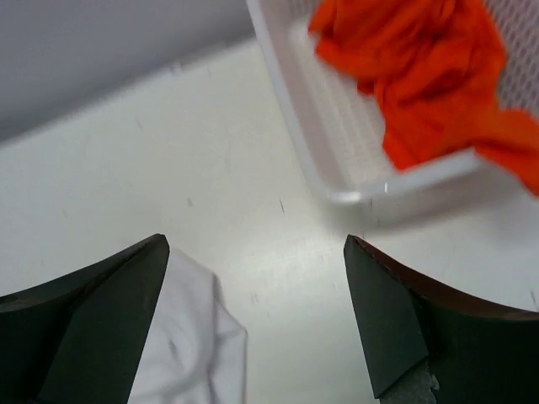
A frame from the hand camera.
1. what's the side-to-side gap from the fingers to the orange cloth at (x=429, y=56)
Roughly 185 millimetres right for the orange cloth at (x=429, y=56).
2. How far should the hand move laterally to line up with the white cloth at (x=194, y=353)?
Just about 74 millimetres left.
3. Could you work out how far sideways the hand needs to shift to line up with the basket at (x=335, y=124)?
88 millimetres right.
